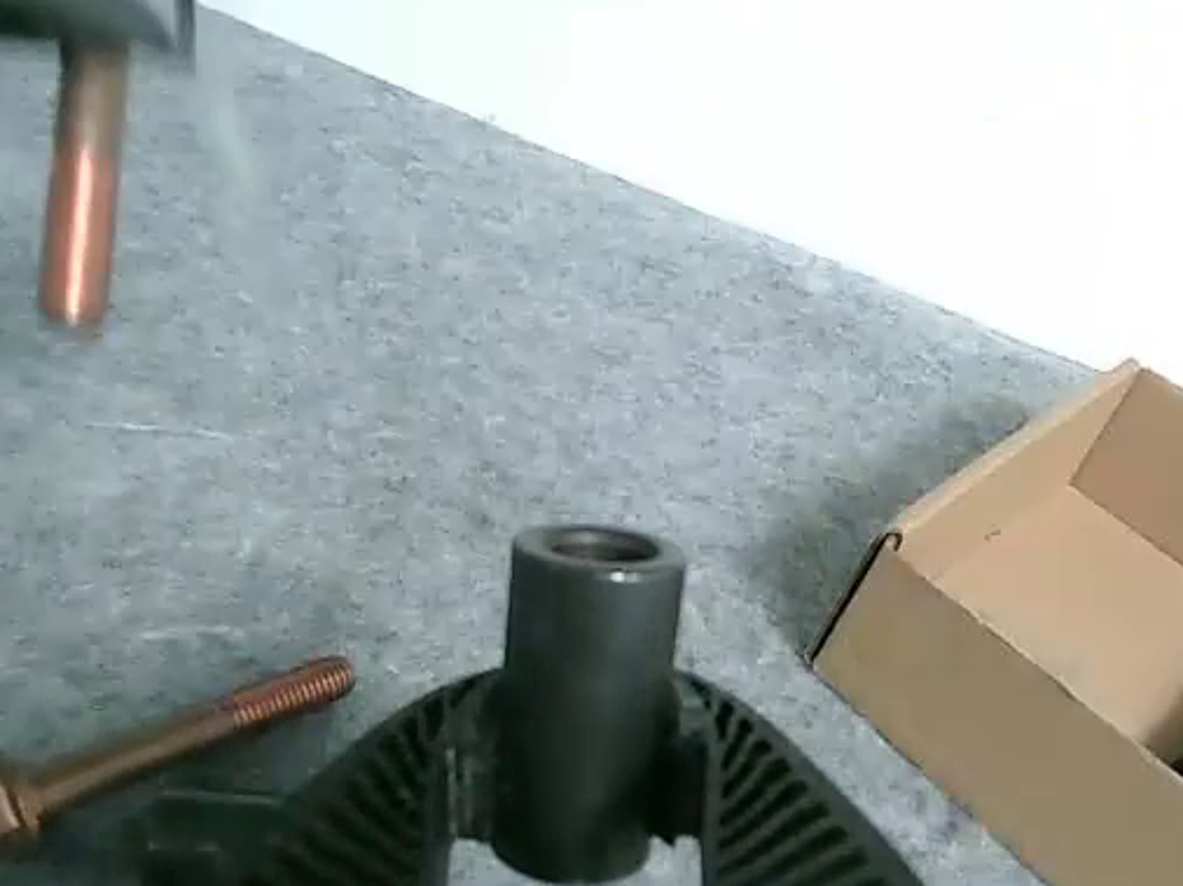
Determine the physical width of the black sleeve. 2.0 centimeters
how long is the black sleeve 3.8 centimeters
Out of the box and the black sleeve, which is closer in? the black sleeve
The loose bolt — depth? 20.1 centimeters
